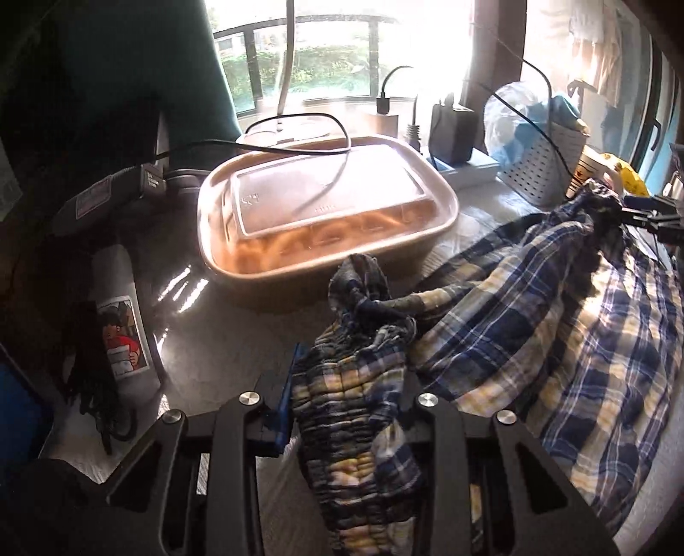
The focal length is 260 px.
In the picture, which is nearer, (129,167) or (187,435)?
(187,435)

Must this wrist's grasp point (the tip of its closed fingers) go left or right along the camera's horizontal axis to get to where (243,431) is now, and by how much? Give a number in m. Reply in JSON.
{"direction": "left", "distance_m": 0.028}

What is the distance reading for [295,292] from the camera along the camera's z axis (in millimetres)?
150

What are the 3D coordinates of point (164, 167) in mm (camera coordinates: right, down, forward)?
(-119, -78, 136)

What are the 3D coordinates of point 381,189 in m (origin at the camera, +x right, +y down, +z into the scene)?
(0.027, -0.060, 0.158)

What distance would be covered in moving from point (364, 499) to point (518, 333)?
0.103 m

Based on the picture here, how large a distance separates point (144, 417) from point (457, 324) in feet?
0.653

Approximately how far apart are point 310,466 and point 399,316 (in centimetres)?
7.3

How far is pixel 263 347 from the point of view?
15.8 centimetres

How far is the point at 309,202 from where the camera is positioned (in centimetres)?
14.9

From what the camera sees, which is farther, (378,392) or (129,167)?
(129,167)

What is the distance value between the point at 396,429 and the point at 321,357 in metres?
0.041

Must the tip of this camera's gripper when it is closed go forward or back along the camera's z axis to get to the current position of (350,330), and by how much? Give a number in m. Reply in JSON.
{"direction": "back", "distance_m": 0.020}

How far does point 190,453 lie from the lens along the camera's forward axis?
5.9 centimetres

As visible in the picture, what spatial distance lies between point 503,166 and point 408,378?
32.7cm

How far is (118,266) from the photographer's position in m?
0.116

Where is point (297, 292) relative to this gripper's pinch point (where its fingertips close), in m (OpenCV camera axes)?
(-0.024, -0.029, 0.020)

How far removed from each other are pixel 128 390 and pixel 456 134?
0.356 m

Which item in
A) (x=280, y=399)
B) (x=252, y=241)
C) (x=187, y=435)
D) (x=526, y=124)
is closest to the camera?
(x=187, y=435)

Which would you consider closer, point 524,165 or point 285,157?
point 285,157

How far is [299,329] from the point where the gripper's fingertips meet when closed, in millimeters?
44

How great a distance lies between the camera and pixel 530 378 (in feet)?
0.320

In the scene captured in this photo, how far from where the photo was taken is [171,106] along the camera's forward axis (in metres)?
0.141

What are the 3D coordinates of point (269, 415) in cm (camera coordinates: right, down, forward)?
(-2.3, 4.3, 7.6)

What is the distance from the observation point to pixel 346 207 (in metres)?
0.150

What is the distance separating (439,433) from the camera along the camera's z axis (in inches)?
2.45

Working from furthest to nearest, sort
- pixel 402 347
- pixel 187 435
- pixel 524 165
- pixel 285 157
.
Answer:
1. pixel 524 165
2. pixel 285 157
3. pixel 402 347
4. pixel 187 435
